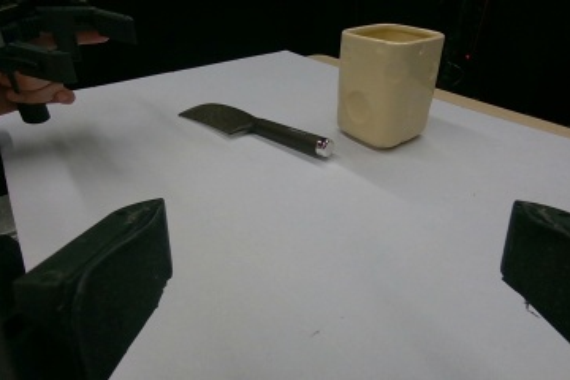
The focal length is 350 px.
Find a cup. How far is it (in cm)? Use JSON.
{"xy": [390, 51], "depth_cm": 30.4}
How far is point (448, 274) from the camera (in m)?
0.23
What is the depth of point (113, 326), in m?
0.06
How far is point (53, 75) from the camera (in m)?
0.26
